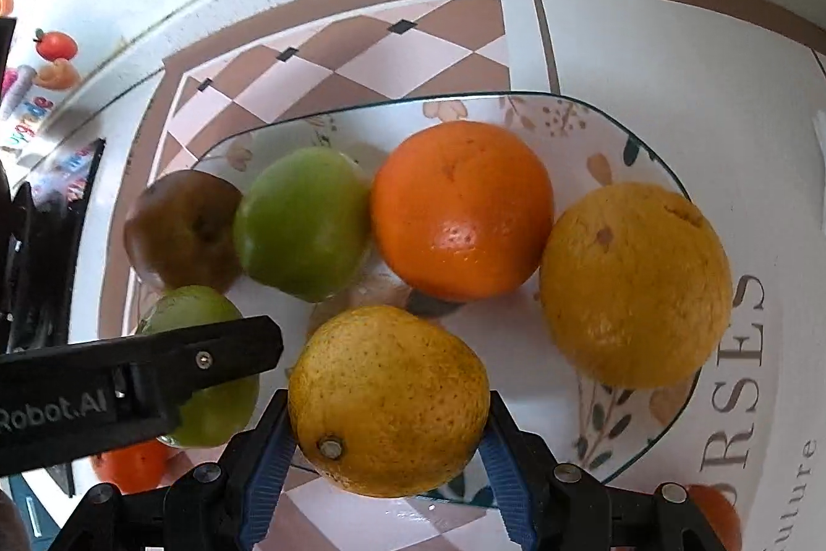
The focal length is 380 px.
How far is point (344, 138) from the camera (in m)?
0.17
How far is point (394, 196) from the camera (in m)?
0.12
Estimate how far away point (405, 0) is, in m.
0.19
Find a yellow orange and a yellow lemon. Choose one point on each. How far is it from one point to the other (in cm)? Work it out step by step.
Yellow orange: at (636, 285), depth: about 7.5 cm
Yellow lemon: at (389, 400), depth: about 8.5 cm
Difference across the image: about 6.3 cm
Depth difference = 8.5 - 7.5 = 1.0 cm
Straight-line distance = sqrt(difference across the image^2 + depth difference^2) = sqrt(6.3^2 + 1.0^2) = 6.4 cm
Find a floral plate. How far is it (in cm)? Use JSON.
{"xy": [630, 437], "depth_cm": 10.6}
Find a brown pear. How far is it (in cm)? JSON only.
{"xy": [182, 229], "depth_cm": 14.1}
